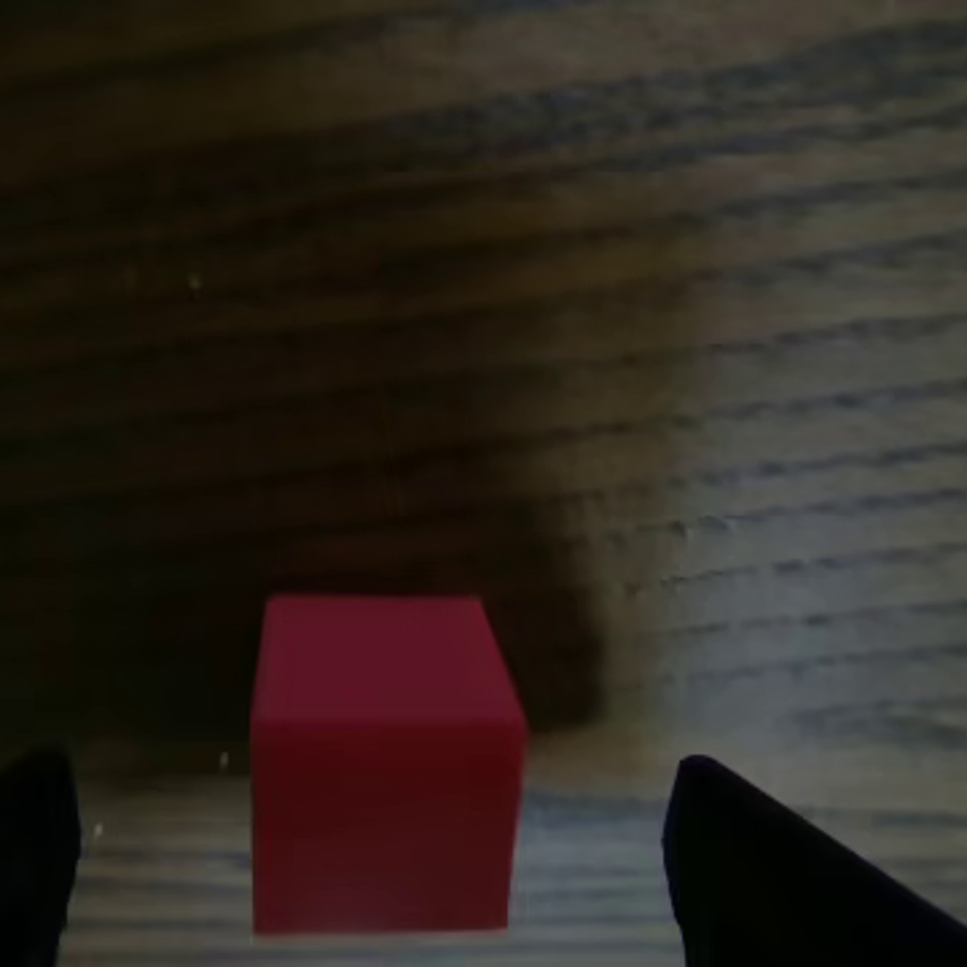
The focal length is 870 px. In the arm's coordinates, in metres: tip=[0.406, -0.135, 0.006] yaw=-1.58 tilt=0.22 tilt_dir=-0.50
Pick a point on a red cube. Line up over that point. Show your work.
Red cube: at (385, 766)
Spot straight below the gripper: (361, 807)
Gap right in the image: about 0.002 m
Gap up in the image: about 0.016 m
Image right, in the arm's axes = (cos(yaw), sin(yaw)) = (cos(-1.58), sin(-1.58)) = (-0.009, -1.000)
Image up, in the arm's axes = (-sin(yaw), cos(yaw)) = (1.000, -0.009)
Move = gap right * image right + gap up * image up = 0.002 * (-0.009, -1.000) + 0.016 * (1.000, -0.009) = (0.016, -0.002) m
Goal = tip + move = (0.406, -0.135) + (0.016, -0.002) = (0.422, -0.137) m
Distance to move = sqrt(0.016^2 + (-0.002)^2) = 0.016 m
Lined up before the move (within 0.02 m)? 0.016 < 0.02, so yes
